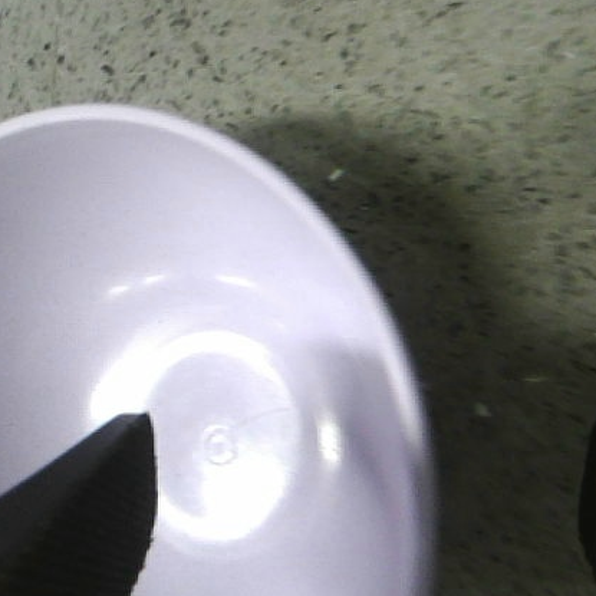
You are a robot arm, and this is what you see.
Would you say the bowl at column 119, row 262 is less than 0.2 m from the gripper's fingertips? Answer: Yes.
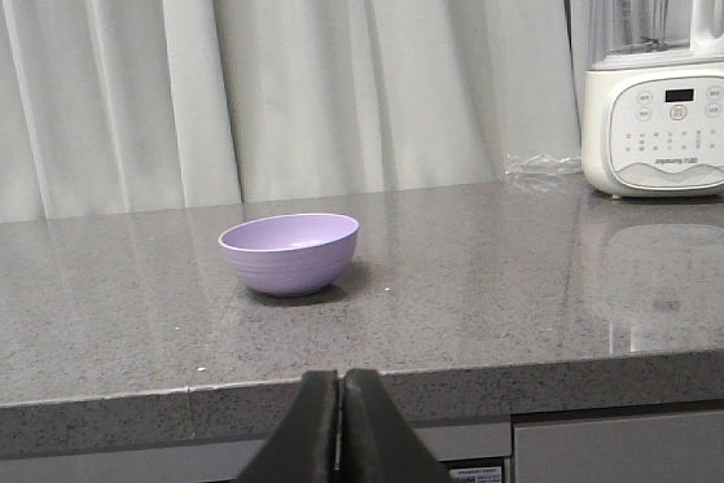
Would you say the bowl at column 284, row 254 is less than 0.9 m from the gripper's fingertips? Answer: Yes.
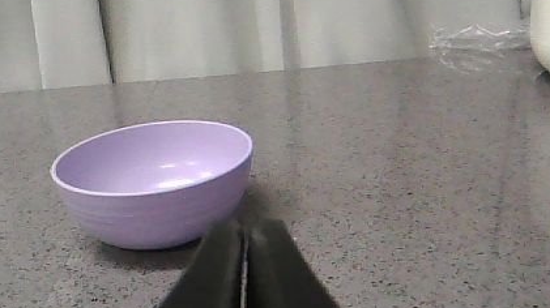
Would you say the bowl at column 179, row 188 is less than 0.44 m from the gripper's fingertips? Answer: Yes.
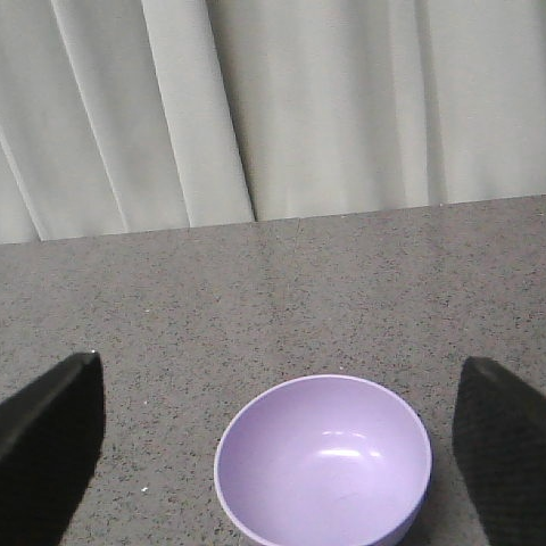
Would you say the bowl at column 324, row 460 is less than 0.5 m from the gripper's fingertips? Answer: Yes.
